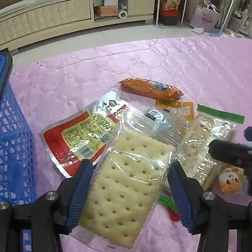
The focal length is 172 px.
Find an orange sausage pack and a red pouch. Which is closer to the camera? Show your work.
Orange sausage pack: at (151, 89), depth ≈ 26.9 cm
Red pouch: at (78, 142), depth ≈ 22.1 cm
Compare the depths: 22.1 < 26.9
Closer to the camera: red pouch
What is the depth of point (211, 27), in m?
1.45
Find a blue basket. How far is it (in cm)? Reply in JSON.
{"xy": [0, 75], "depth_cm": 13.0}
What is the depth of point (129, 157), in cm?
11.3
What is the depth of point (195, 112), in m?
0.27
